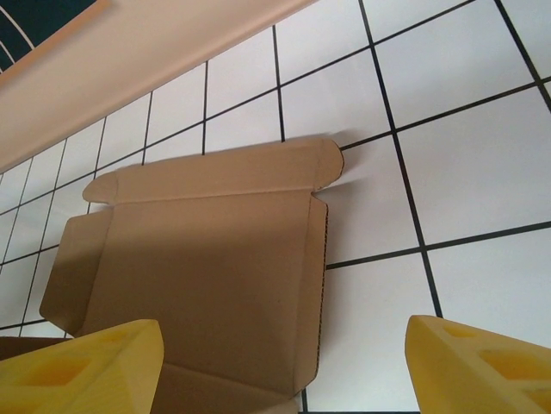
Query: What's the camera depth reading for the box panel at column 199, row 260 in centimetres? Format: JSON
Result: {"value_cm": 33.1}
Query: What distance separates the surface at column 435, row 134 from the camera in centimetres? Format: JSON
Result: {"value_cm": 25.9}
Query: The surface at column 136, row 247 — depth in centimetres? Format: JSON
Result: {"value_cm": 37.7}
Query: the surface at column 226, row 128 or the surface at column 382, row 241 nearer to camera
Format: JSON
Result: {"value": "surface at column 382, row 241"}
